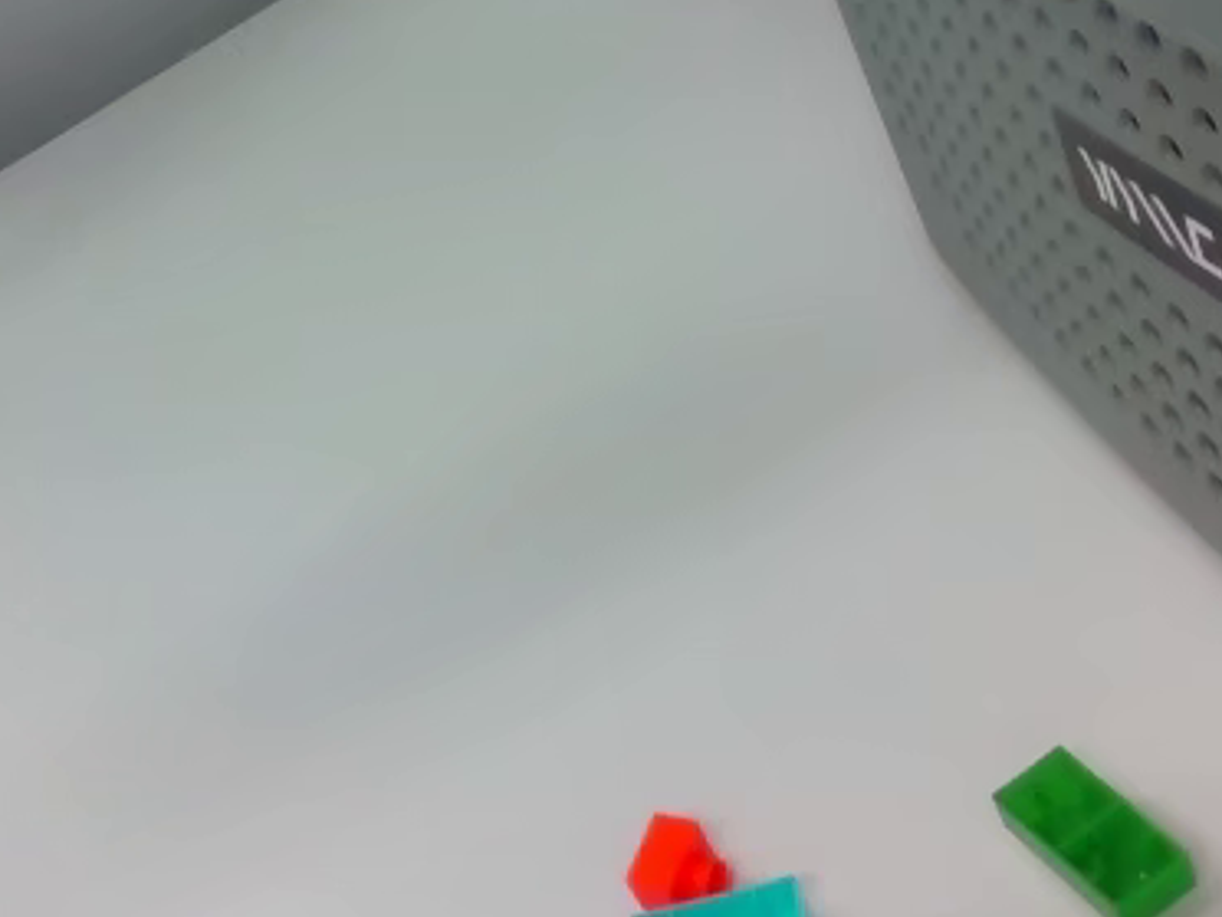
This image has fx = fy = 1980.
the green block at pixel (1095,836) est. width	0.7 inches
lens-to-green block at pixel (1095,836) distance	13.4 inches
